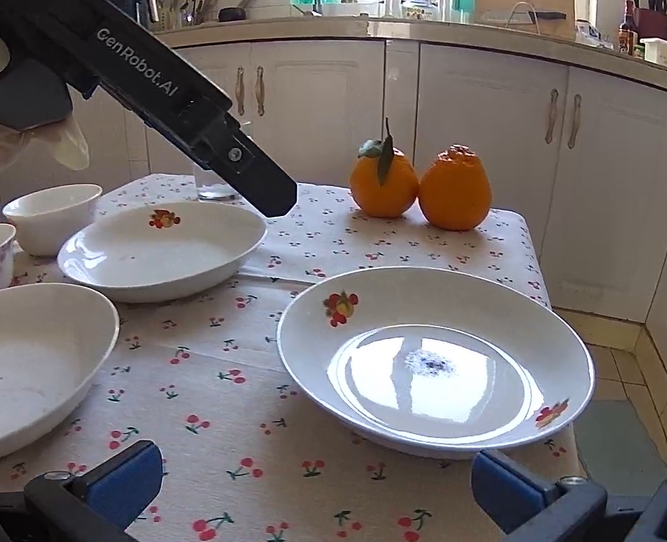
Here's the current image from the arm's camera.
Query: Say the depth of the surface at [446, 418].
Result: 24.1 cm
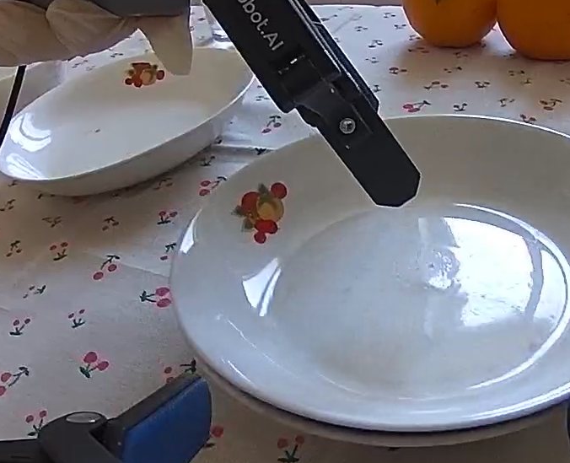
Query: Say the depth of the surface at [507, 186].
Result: 26.7 cm
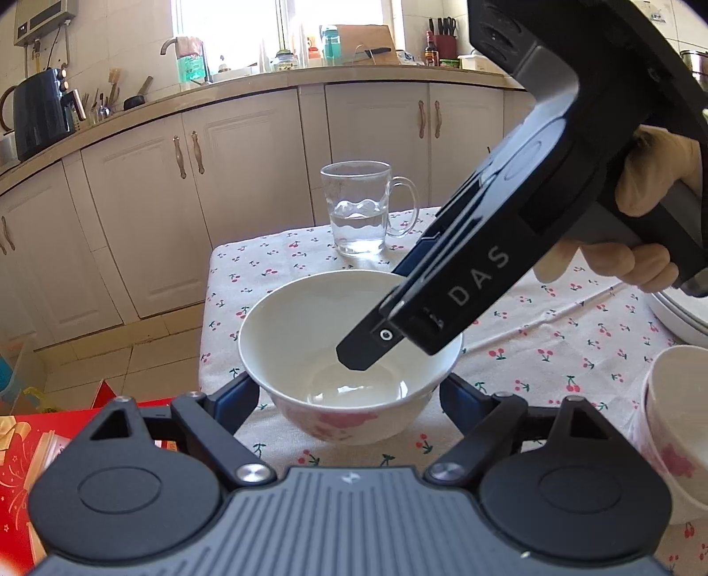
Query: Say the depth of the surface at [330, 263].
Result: 37.2 cm
